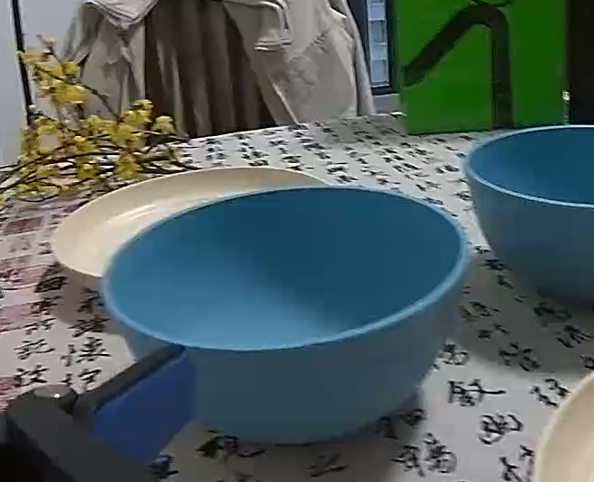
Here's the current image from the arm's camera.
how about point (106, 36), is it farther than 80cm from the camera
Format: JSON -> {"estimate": true}
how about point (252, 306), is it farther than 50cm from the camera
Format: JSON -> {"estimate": false}
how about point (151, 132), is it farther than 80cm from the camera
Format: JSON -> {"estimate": false}
